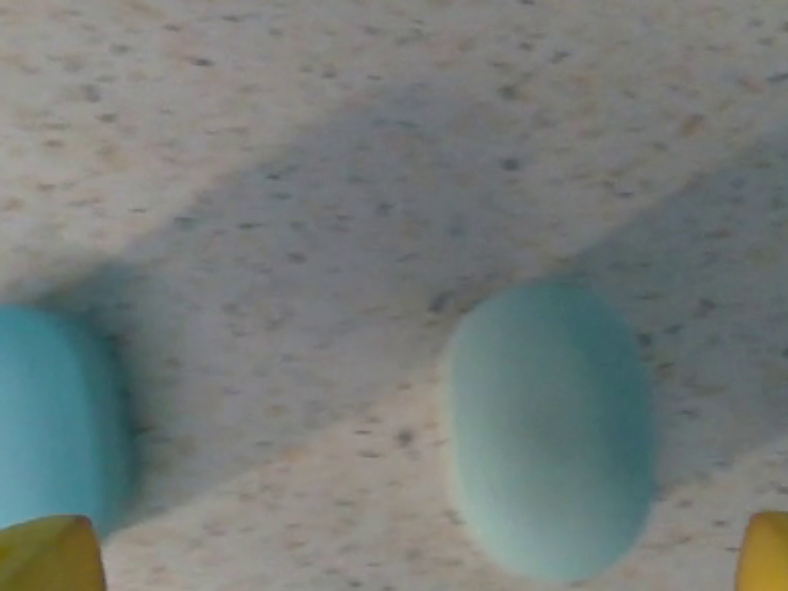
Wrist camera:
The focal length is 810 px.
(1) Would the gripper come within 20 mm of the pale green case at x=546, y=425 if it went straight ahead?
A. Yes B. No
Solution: B
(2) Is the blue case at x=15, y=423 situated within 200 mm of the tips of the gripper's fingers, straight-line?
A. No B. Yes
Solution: B
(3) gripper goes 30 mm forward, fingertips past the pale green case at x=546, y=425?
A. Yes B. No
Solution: B
